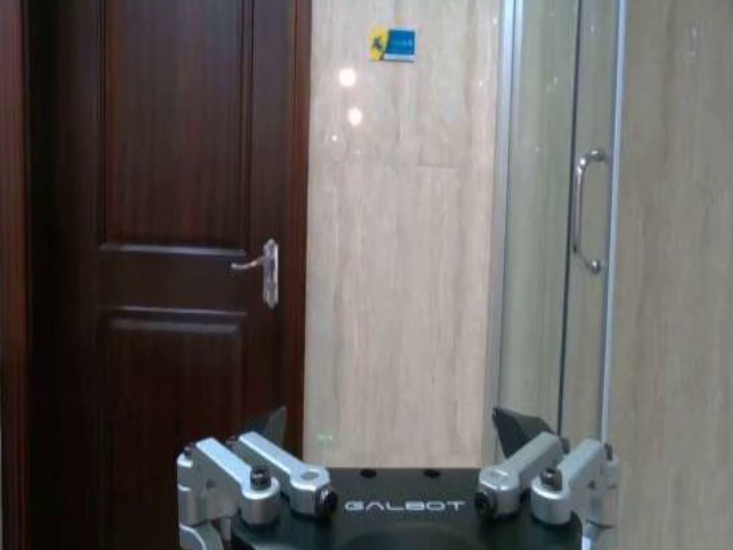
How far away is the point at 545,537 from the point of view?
122mm

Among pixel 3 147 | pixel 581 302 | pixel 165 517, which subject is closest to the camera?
pixel 581 302

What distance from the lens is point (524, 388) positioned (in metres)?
1.22

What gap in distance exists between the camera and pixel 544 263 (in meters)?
1.20

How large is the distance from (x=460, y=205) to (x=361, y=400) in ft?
1.64

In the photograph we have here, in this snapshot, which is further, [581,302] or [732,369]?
[732,369]

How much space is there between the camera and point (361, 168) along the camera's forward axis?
1209 mm

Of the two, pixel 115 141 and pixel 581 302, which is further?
pixel 115 141

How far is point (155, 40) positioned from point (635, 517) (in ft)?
5.85

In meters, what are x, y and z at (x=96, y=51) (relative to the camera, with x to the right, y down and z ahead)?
(-0.799, -0.498, 1.272)

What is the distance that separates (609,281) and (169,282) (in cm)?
115.8

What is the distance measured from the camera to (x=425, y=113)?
3.975 feet

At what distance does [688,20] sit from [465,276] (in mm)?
839

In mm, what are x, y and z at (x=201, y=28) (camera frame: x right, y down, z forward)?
(-490, -551, 1280)

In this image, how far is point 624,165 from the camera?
123.2cm

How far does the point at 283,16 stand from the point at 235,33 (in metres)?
0.15

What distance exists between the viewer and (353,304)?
1.22 meters

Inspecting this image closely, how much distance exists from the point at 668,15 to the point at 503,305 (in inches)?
30.88

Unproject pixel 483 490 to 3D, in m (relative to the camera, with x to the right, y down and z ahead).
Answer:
(0.035, 0.049, 0.130)

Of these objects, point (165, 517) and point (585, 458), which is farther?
point (165, 517)

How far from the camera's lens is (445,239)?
4.013ft

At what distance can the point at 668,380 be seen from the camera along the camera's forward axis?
1257 millimetres

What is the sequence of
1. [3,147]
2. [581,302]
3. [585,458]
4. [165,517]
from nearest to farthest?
[585,458] → [581,302] → [3,147] → [165,517]
